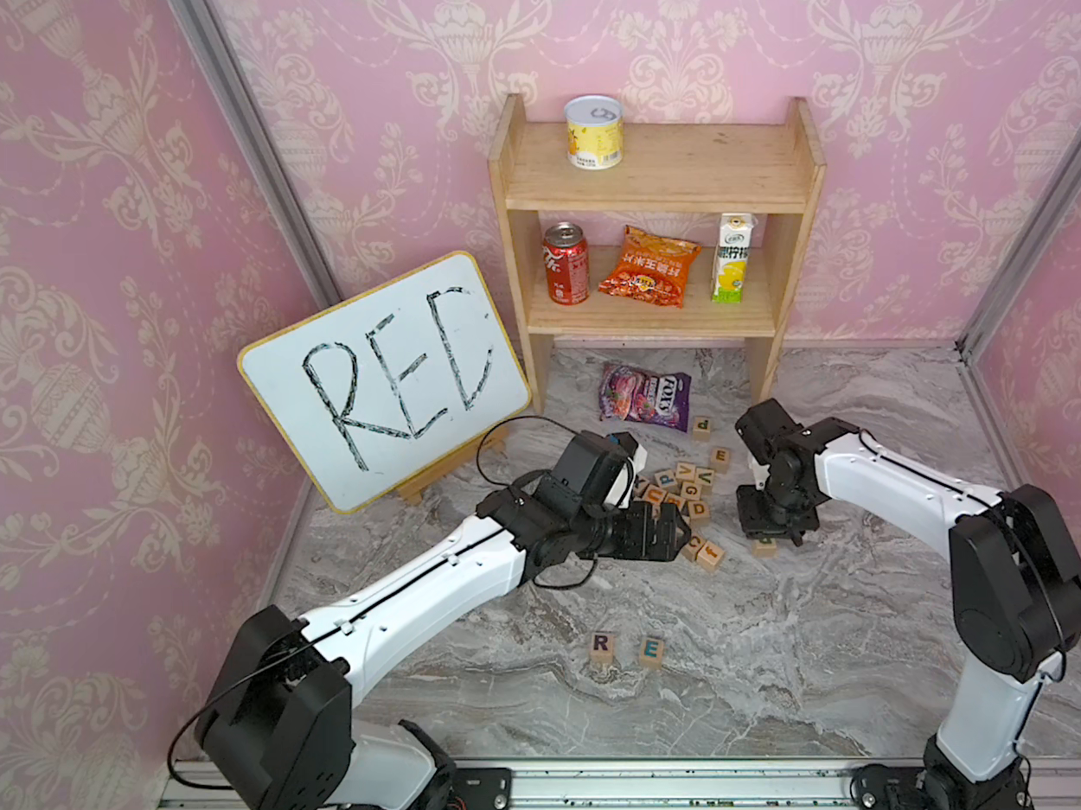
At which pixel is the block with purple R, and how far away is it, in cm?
(603, 647), 84.4 cm
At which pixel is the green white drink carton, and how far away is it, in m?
(734, 242), 0.910 m
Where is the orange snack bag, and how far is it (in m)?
(656, 269), 0.982 m
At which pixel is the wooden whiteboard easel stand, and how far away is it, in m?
(412, 494), 0.976 m
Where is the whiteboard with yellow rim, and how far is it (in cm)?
(378, 386), 91.5 cm
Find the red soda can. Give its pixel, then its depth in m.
(566, 249), 0.910 m
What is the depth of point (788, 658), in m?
0.86
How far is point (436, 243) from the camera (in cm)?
108.1
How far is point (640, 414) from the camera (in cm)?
109.3
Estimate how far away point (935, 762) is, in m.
0.68
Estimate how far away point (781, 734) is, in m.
0.80
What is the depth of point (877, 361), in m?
1.21
